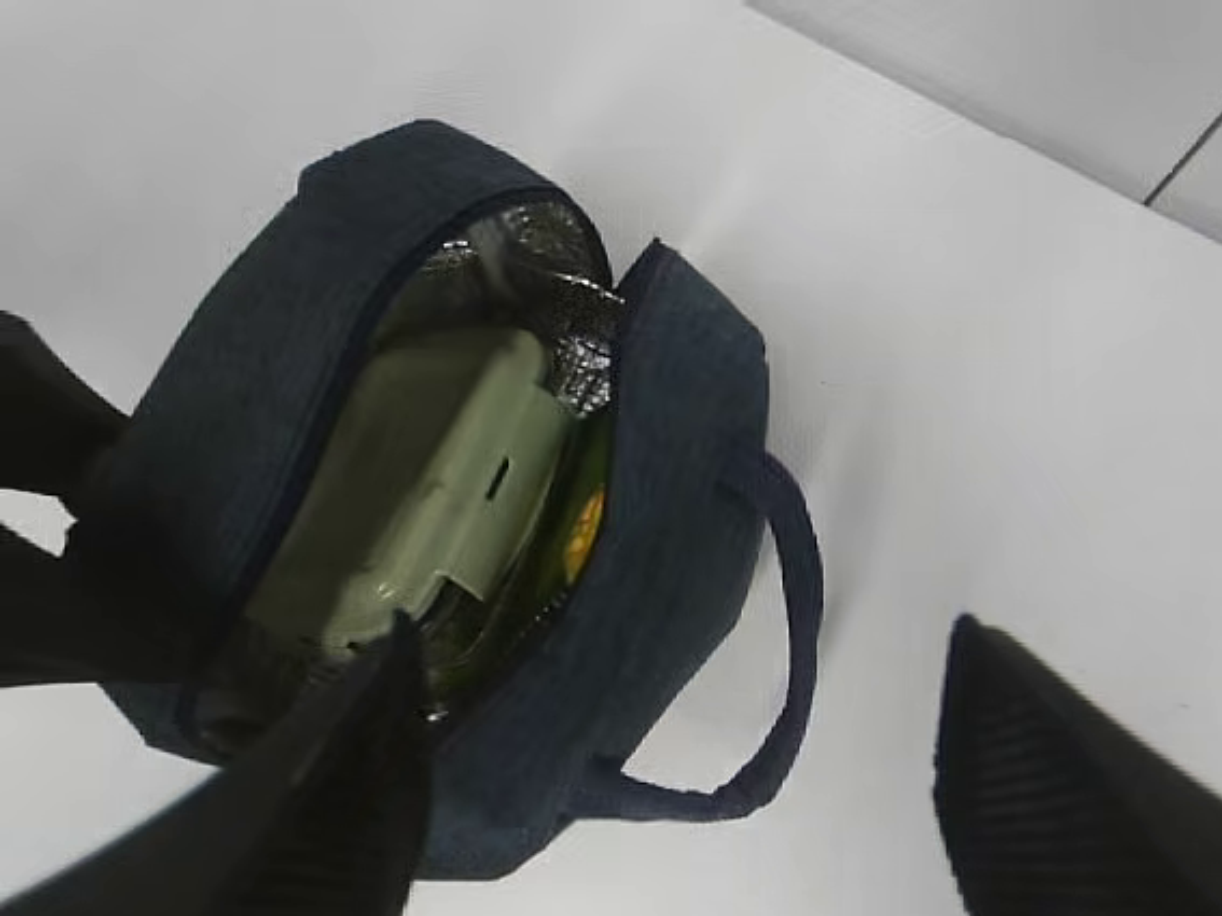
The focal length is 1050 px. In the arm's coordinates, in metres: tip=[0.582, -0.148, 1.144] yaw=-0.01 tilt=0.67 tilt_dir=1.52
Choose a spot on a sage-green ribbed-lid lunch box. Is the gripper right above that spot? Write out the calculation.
Sage-green ribbed-lid lunch box: pixel (442, 507)
Going straight down, the gripper lands at: (646, 732)
Error right in the picture ≈ -0.073 m
Error up in the picture ≈ 0.076 m
Picture right, in the arm's axes = (cos(yaw), sin(yaw)) = (cos(-0.01), sin(-0.01)) = (1.000, -0.010)
Picture up, in the arm's axes = (-sin(yaw), cos(yaw)) = (0.010, 1.000)
Move = error right × picture right + error up × picture up = -0.073 × (1.000, -0.010) + 0.076 × (0.010, 1.000) = (-0.072, 0.077) m
Goal = tip + move = (0.582, -0.148) + (-0.072, 0.077) = (0.510, -0.071) m
Distance to move = √((-0.072)² + 0.077²) = 0.105 m
Lined up (within 0.02 m)? 0.105 ≥ 0.02, so no
